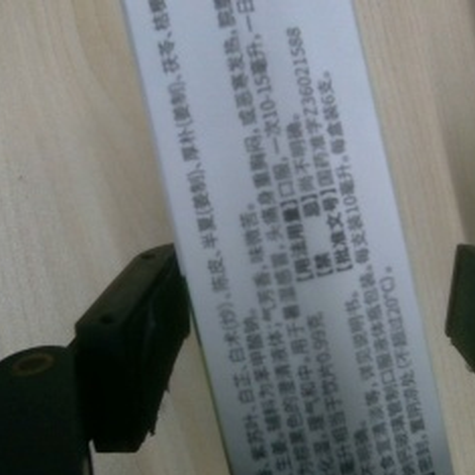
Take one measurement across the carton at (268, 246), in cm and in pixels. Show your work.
True size ≈ 2.6 cm
Edges: (179, 266), (399, 218)
Size in the image = sqrt((399 - 179)^2 + (266 - 218)^2) = 225 px
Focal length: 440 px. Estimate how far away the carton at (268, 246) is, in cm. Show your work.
Depth = focal length * true size / size in the image = 440 * 2.6 / 225 = 5.1 cm
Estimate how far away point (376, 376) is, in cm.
5.2
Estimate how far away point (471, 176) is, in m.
0.152
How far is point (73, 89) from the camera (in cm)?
14.0
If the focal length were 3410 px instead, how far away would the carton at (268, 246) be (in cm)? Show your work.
Depth = focal length * true size / size in the image = 3410 * 2.6 / 225 = 39.4 cm
